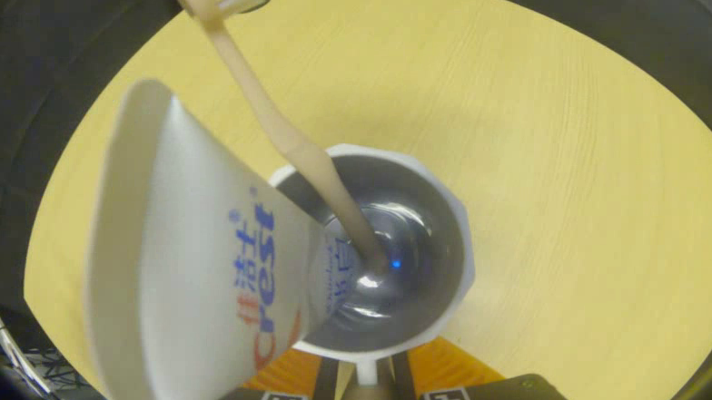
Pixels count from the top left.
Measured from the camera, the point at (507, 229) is 0.193 metres away.
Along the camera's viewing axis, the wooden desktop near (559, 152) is 0.202 metres out.
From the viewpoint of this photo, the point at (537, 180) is 0.199 metres away.
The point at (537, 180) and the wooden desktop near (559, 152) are 0.042 metres apart.
